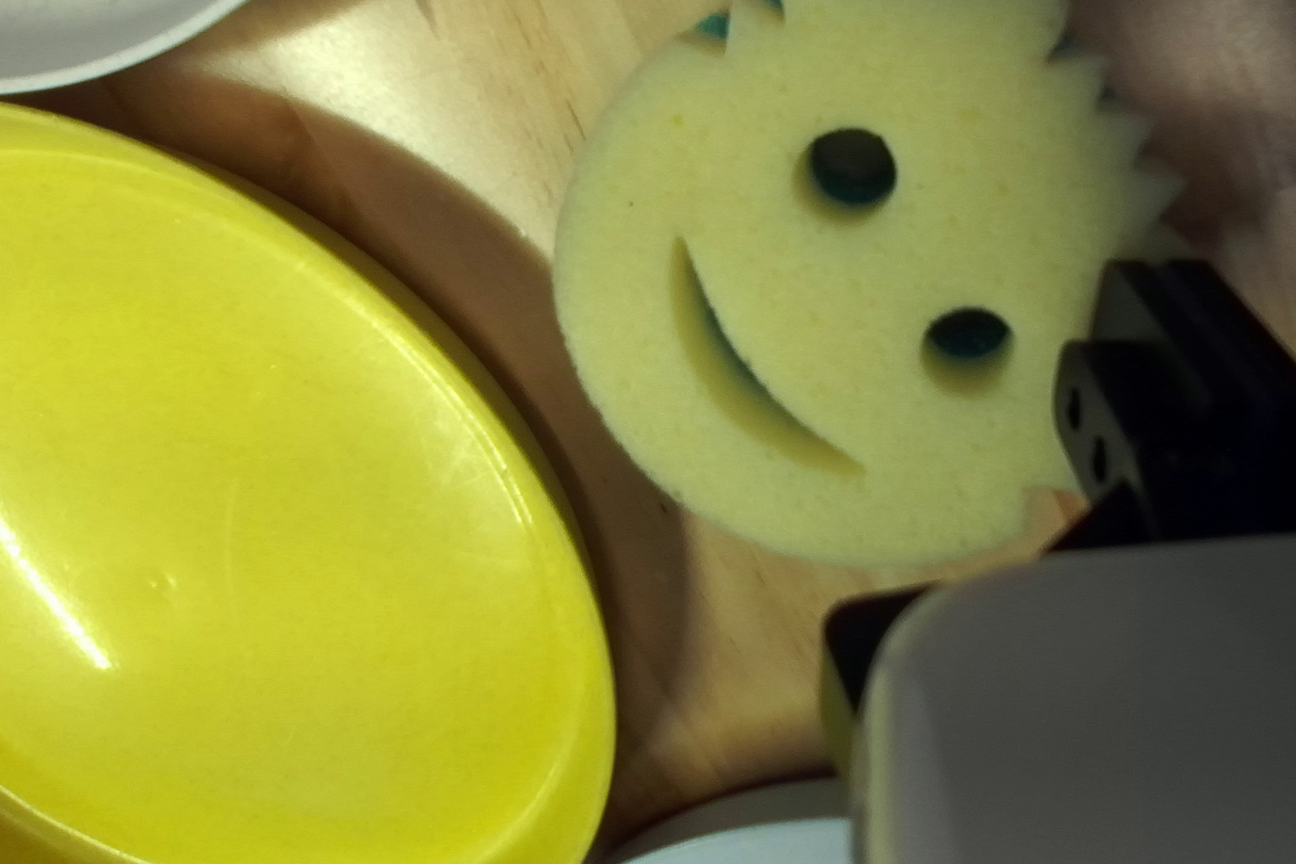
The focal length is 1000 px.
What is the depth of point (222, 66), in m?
0.20
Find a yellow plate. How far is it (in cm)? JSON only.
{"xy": [234, 655], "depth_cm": 25.7}
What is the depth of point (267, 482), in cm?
23.3
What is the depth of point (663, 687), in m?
0.24
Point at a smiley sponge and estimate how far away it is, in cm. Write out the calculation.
Pixel: (863, 188)
Opposite edges: (588, 142), (1087, 318)
Apparent span = sqrt((1087 - 588)**2 + (318 - 142)**2) = 529 px
Physical span ~ 8.1 cm
Distance from the camera = focal length * physical span / apparent span = 1000 * 8.1 / 529 = 15.3 cm
